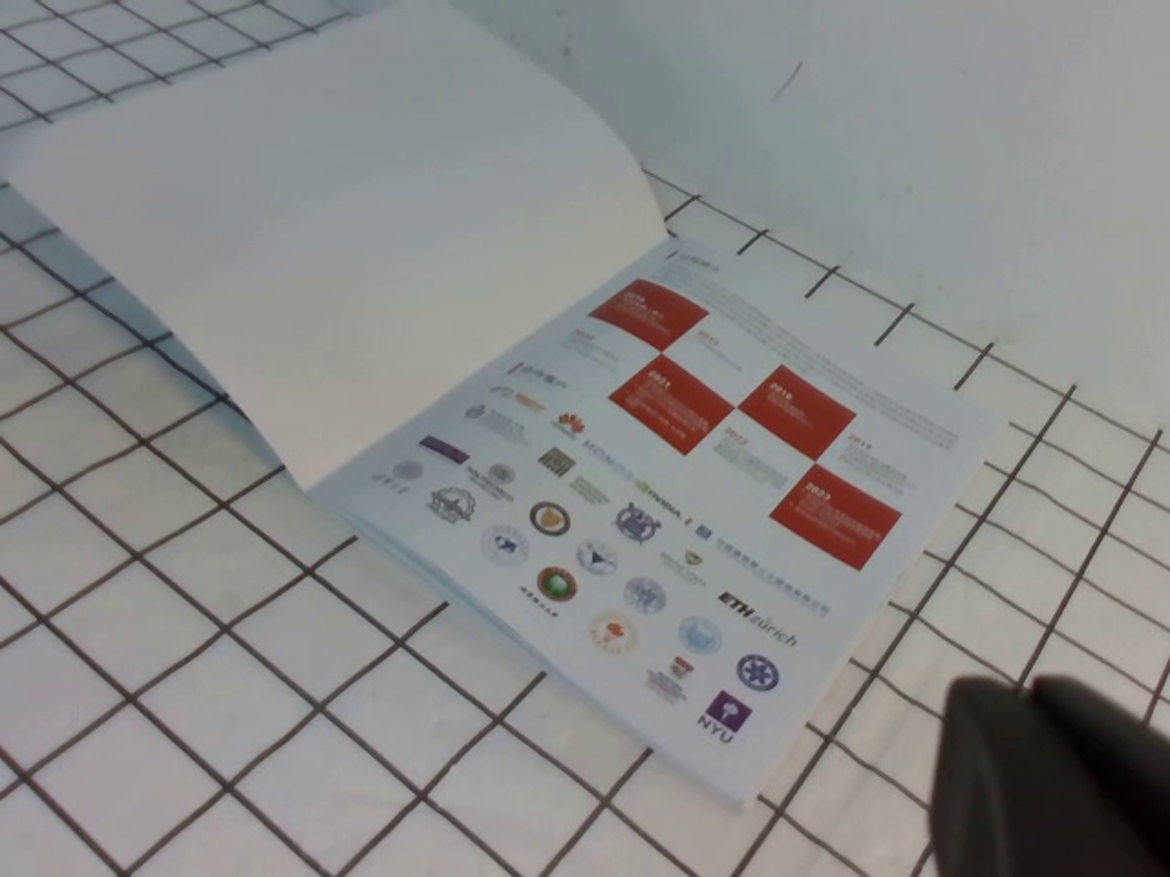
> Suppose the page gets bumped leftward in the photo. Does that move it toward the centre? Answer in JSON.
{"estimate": "no"}
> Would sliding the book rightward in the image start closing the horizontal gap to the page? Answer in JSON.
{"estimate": "no"}
